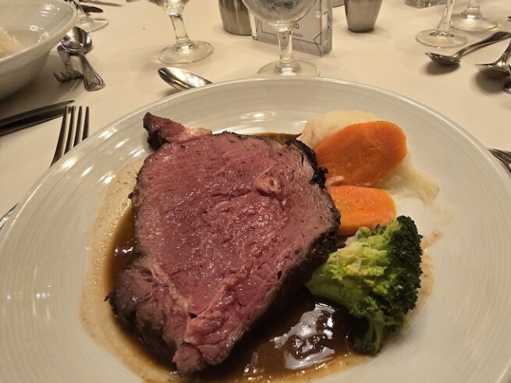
Can you tell how far the prime rib slice at (218,238) is from the camera in inches? Round it. Format: JSON
=> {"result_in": 10}
Can you tell how far the carrot slice at (362,154) is from the camera in inches? Round it. Format: JSON
=> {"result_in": 12}
Can you tell how far the broccoli floret is from the camera in inches? Round it. Format: JSON
=> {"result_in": 9}
Can you tell how far the surface at (207,268) is from the camera in inches? Round it. Format: JSON
=> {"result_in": 10}
Can you tell how far the surface at (475,155) is from the camera in inches? Round it. Format: JSON
=> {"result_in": 11}
Can you tell how far the surface at (39,213) is from the camera in inches? Round it. Format: JSON
=> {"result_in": 11}
